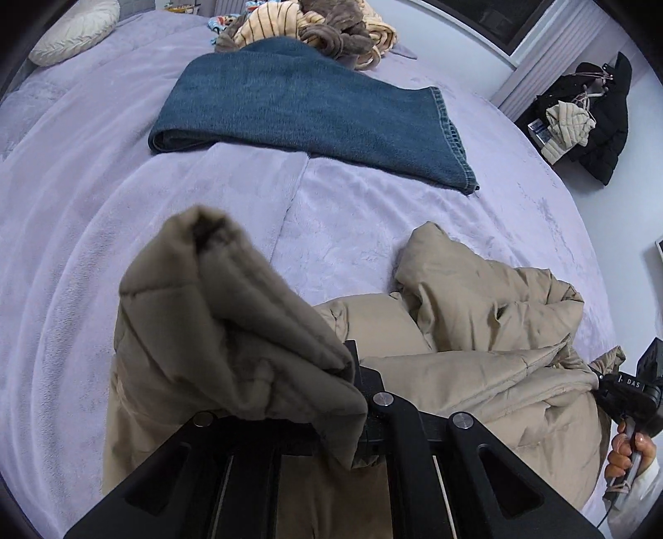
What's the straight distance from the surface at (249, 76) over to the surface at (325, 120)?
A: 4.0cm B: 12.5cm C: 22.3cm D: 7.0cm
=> B
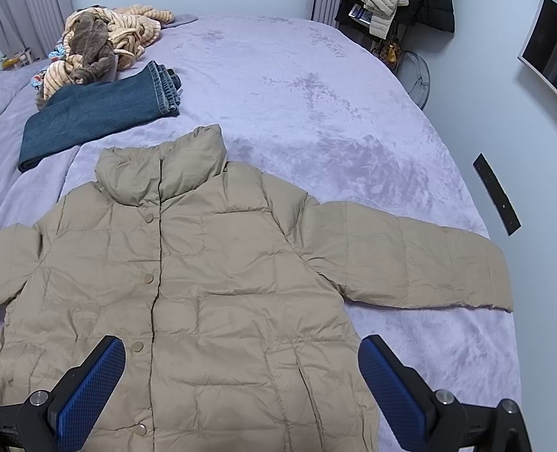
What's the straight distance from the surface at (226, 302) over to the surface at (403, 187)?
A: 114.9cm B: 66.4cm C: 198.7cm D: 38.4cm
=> D
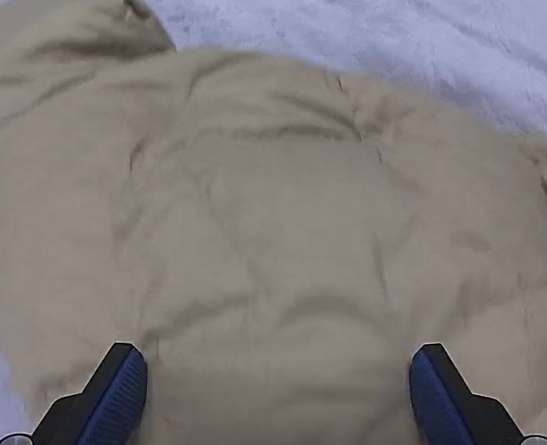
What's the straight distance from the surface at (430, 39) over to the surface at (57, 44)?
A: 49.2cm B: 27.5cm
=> B
